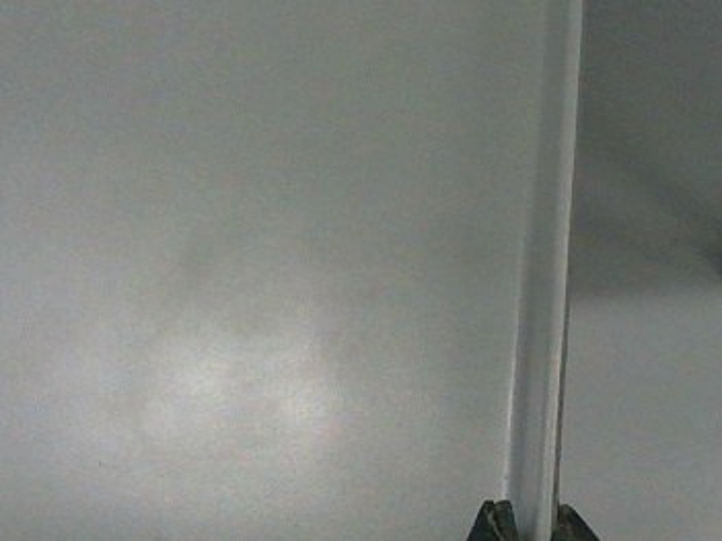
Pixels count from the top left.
I'd like the distance from the camera to the point at (457, 241). Roughly is fine.
About 12 centimeters.
From the point at (459, 400), how far is the point at (114, 486)? Roughly is fine.
About 6 centimeters apart.
please estimate depth for the point at (138, 103)
Roughly is fine.
Close to 16 centimeters.
How far away does the point at (474, 264) sit from the point where this was shot? Roughly is fine.
The point at (474, 264) sits about 12 centimeters away.
Estimate the real-world distance between the point at (138, 103) and the point at (457, 241). Roughly is fine.
Best guess: 7 centimeters.
If I'm looking through this camera, how far away is the point at (459, 400)? Roughly is fine.
That's 11 centimeters.
